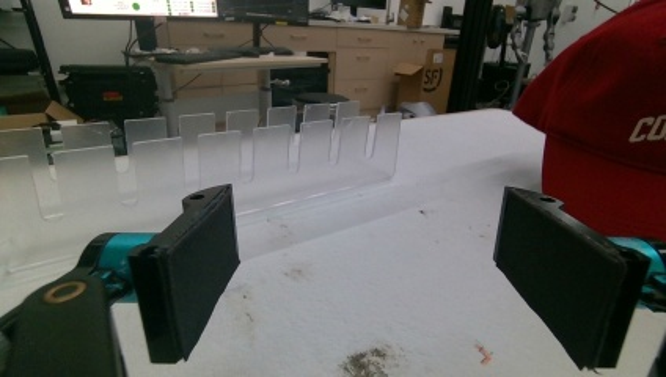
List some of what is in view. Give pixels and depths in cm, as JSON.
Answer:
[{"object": "cap", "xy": [605, 102], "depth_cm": 27.1}]

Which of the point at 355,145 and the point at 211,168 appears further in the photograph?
the point at 355,145

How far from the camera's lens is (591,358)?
2.63 inches

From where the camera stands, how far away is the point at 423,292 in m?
0.197

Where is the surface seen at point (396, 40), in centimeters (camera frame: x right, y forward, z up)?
(58.1, 310.6, 135.7)

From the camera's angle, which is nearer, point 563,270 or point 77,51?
point 563,270

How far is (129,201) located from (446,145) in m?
0.382

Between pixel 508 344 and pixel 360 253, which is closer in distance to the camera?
pixel 508 344

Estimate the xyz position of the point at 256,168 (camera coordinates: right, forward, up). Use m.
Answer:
(-0.058, 0.258, 0.015)

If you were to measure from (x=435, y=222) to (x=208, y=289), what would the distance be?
22.0 cm

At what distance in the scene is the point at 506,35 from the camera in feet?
11.022

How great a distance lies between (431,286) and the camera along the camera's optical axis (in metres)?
0.202

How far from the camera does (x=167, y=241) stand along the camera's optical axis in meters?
0.067

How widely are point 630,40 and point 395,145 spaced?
19.8cm

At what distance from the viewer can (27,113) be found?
195.7 centimetres

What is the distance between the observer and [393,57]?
3152 mm

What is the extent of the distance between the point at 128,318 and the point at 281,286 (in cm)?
7.9

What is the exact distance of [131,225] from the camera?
224mm
